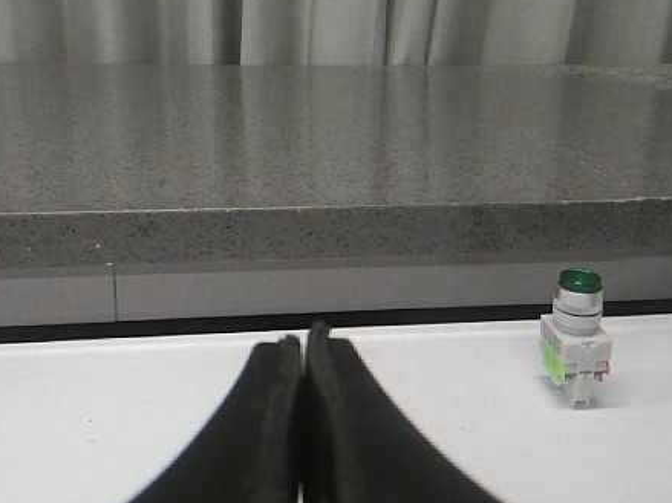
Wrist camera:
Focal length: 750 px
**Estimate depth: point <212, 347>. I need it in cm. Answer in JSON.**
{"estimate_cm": 52.1}

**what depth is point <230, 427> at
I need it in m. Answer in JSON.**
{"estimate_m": 0.095}

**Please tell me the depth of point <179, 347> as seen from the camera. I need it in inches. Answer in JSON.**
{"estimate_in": 20.5}

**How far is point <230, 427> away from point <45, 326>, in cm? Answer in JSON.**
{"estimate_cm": 47.7}

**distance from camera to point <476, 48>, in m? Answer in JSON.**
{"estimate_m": 1.176}

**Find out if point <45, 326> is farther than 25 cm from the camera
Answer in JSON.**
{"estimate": true}

